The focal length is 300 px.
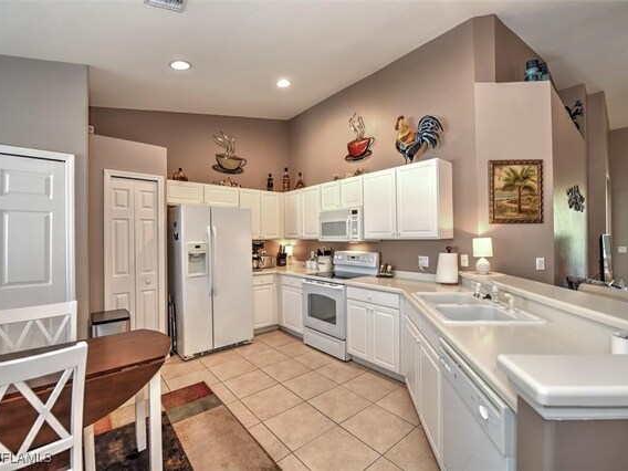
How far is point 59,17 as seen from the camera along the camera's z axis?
97.2 inches

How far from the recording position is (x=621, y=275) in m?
5.36

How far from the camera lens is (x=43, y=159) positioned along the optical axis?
2.78 meters

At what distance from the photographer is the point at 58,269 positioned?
2.81m

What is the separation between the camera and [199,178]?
4.60 meters

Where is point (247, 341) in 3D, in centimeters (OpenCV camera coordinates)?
(-86, 138, 396)

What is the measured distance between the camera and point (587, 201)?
432cm

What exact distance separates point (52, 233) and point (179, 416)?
1.96 m

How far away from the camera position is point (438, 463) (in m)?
1.78

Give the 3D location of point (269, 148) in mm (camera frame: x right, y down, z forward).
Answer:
(-757, -1493, 5197)

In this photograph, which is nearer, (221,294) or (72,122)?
(72,122)

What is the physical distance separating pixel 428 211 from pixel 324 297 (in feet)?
5.14

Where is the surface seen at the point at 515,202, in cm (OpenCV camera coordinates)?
(192, -31, 274)

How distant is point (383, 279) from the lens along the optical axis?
3.40 meters

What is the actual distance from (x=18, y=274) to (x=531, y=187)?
461 cm

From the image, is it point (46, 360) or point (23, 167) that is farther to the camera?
point (23, 167)

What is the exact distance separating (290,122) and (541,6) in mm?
3675

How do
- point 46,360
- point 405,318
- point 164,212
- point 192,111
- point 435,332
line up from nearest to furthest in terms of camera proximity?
1. point 46,360
2. point 435,332
3. point 405,318
4. point 164,212
5. point 192,111

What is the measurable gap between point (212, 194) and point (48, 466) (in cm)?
336

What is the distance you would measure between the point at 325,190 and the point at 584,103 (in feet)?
13.0

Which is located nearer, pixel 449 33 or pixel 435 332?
pixel 435 332

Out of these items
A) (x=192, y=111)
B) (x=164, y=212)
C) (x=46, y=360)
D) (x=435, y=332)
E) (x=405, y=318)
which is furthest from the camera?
(x=192, y=111)

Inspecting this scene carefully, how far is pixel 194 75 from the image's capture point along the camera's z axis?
11.5 ft
